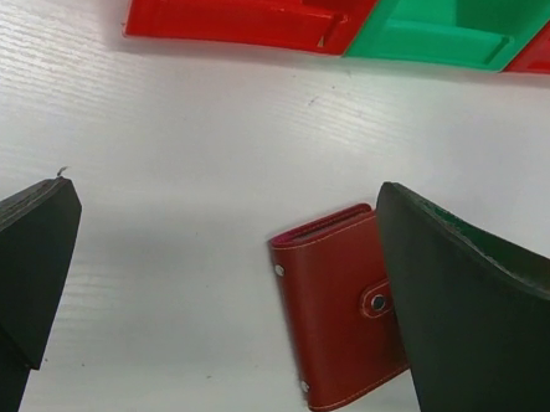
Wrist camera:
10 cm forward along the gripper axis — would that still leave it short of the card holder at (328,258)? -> No
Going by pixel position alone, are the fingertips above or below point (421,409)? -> Above
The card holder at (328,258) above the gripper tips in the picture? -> No
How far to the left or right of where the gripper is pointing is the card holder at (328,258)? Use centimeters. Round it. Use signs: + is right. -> +5
